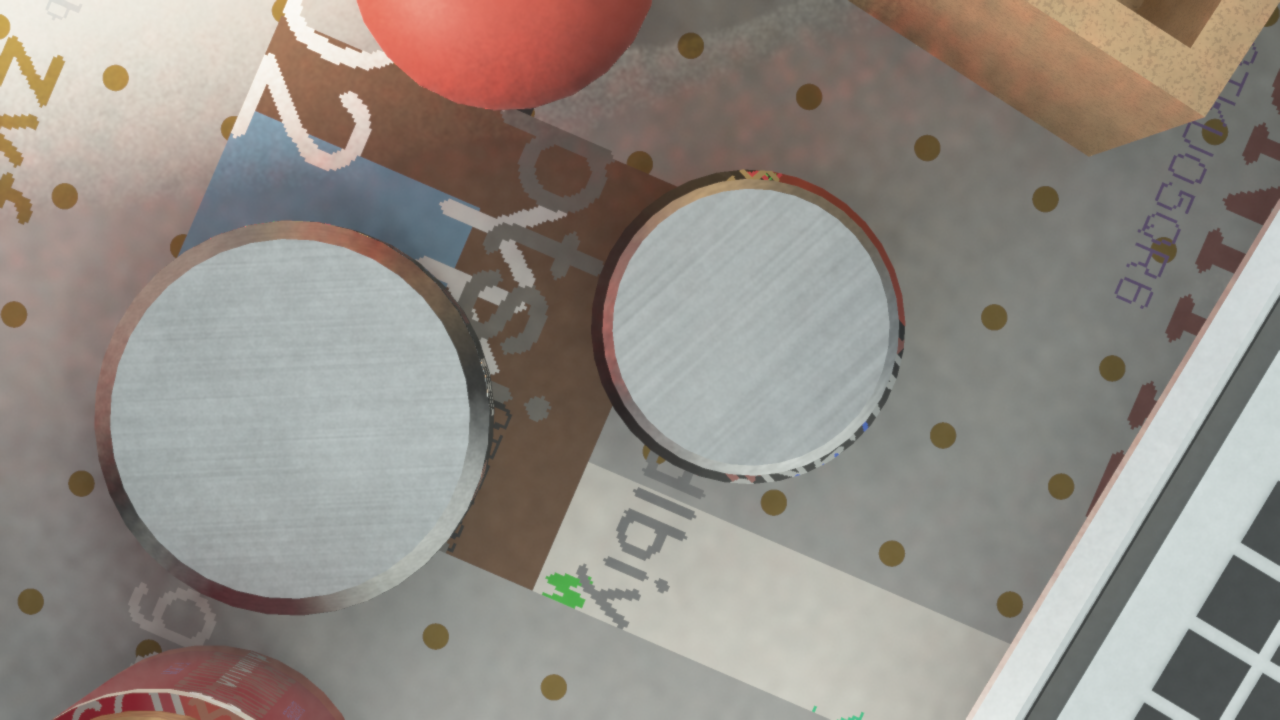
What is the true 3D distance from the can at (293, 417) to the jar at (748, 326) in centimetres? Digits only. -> 11.8
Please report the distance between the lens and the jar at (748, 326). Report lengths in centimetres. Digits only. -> 72.2
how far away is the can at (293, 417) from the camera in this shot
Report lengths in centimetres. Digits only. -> 79.0
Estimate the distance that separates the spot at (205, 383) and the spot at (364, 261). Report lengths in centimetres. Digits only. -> 4.3
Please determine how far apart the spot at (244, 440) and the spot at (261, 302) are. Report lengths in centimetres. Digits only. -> 3.0
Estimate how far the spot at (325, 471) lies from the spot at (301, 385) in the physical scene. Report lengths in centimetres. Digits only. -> 1.9
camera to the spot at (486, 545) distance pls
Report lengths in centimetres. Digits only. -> 82.5
